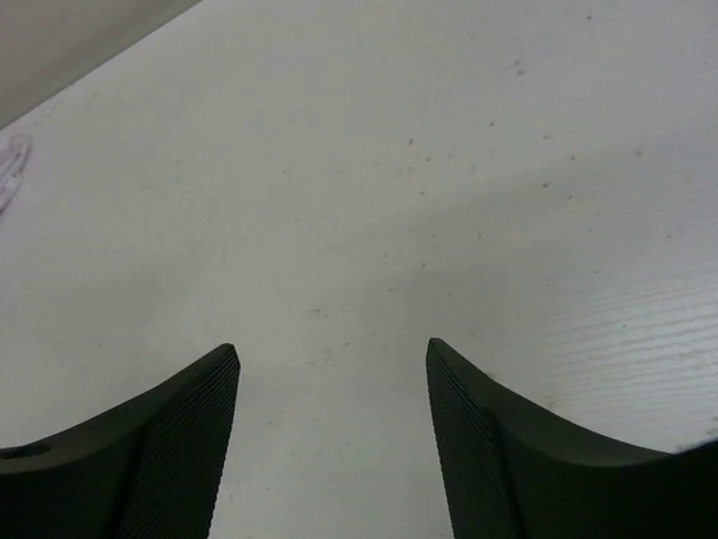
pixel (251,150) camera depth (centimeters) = 41
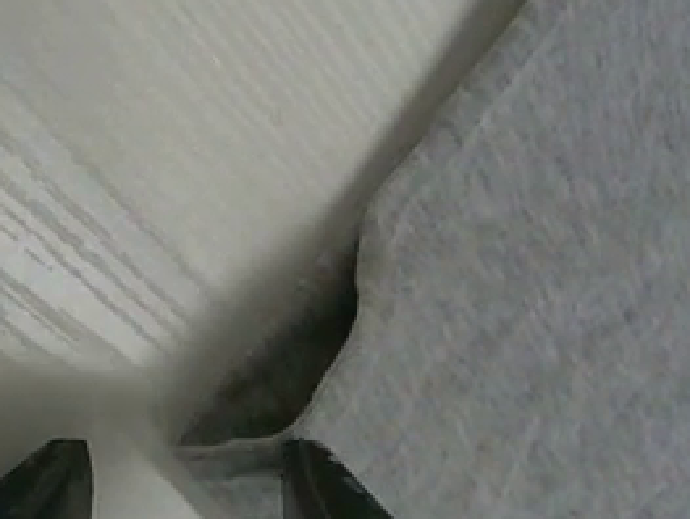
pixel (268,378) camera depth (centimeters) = 17
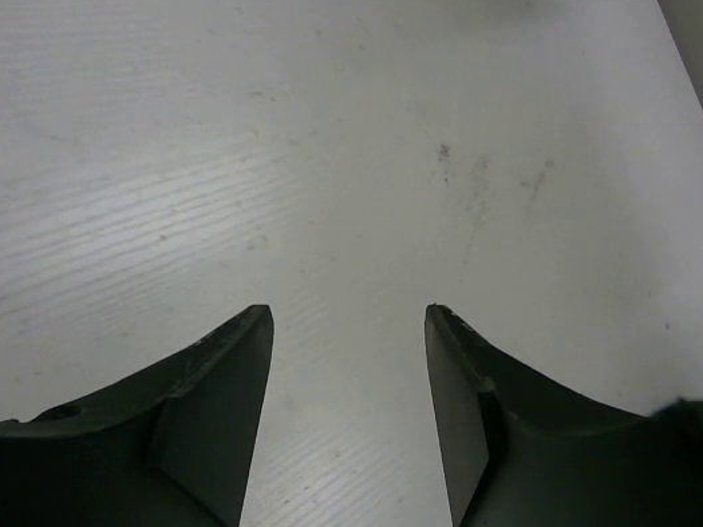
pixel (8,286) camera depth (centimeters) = 18
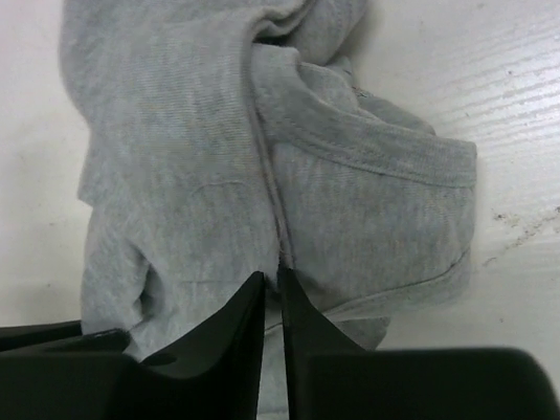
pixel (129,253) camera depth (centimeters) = 21
